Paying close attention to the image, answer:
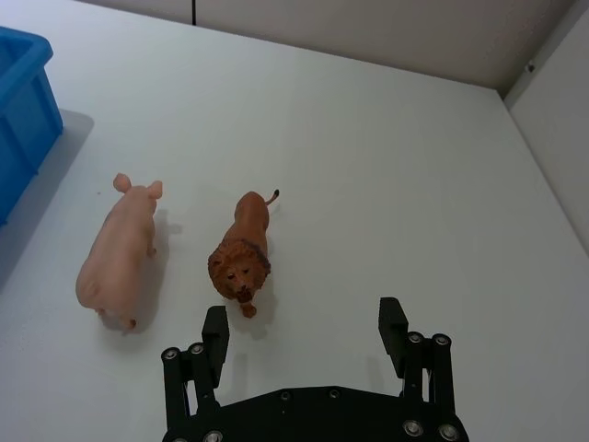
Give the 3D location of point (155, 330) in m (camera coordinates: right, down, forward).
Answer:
(-0.084, 0.066, 0.220)

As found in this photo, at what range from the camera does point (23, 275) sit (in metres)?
0.23

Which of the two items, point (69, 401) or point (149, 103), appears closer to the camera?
point (69, 401)

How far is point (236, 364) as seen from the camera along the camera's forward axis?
217 millimetres

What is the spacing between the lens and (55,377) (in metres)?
0.20

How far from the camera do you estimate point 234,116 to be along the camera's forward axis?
14.18 inches

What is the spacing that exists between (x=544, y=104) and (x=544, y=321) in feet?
0.89

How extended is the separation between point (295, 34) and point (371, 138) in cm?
19.6

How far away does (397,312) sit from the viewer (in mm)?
162

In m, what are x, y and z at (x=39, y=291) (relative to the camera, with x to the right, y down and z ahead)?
(-0.156, 0.043, 0.221)

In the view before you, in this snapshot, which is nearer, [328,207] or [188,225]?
[188,225]

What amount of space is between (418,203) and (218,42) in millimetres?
308

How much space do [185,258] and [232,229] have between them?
5.8 cm

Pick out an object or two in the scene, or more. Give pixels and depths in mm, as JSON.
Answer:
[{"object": "pink doll", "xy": [114, 268], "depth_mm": 194}, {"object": "lion", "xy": [245, 249], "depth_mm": 188}]

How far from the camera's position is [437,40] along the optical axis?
465 mm

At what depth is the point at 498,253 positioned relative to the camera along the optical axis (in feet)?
1.02

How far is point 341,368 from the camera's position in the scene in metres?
0.23

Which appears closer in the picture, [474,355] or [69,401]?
[69,401]
